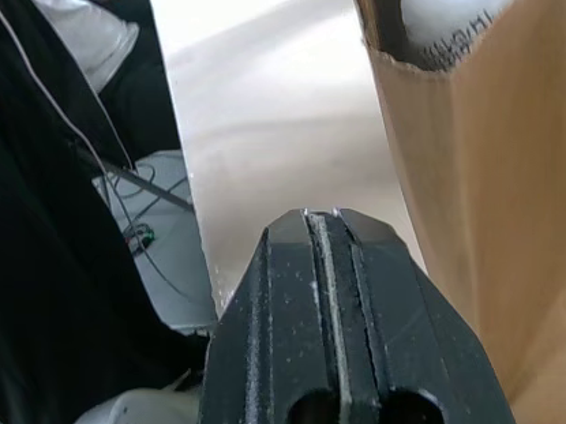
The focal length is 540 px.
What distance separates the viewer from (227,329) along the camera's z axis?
0.213 feet

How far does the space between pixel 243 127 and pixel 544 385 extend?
249 millimetres

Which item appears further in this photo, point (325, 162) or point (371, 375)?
point (325, 162)

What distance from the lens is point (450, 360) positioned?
62mm

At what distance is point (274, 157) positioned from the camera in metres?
0.333

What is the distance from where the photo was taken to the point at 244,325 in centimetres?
6.4

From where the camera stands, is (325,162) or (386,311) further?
(325,162)

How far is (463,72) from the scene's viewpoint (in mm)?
109

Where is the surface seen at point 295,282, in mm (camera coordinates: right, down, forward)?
(2, 9, 68)

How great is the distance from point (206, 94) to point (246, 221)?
0.546 ft

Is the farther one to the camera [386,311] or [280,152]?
[280,152]

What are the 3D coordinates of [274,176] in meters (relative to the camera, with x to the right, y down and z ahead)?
(-0.004, -0.021, 0.322)

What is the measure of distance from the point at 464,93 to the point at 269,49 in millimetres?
352

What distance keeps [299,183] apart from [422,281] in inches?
9.38

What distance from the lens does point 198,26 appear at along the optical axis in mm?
545

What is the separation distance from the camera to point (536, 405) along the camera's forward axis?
0.176m

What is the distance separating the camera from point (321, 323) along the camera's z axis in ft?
0.206

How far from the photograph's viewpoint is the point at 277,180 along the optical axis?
317 millimetres

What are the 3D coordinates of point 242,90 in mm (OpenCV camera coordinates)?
(-31, -93, 409)

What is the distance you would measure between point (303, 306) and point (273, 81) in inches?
13.94

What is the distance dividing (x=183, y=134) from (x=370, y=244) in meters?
0.340
